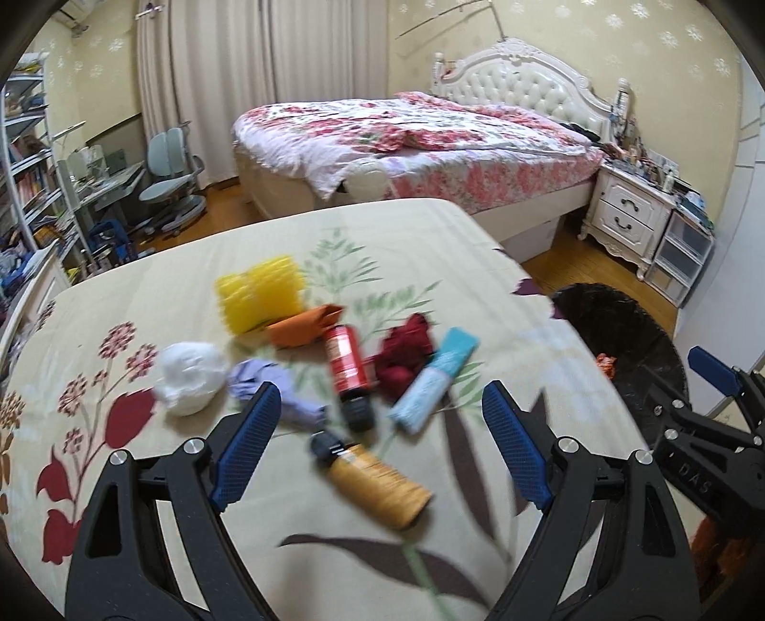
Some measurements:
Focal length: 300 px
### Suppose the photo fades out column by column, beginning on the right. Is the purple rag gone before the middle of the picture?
no

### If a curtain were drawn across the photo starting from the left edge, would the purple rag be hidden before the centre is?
yes

